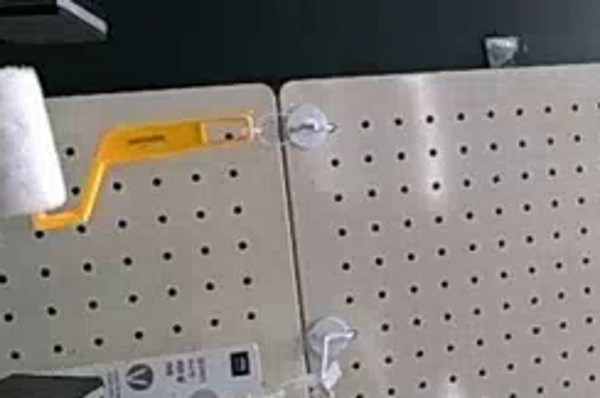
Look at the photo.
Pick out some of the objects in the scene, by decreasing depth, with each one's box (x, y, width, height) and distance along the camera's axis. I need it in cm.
- metal pegboard hook: [307, 317, 52, 79]; 43.9 cm
- metal pegboard hook: [256, 103, 81, 47]; 42.7 cm

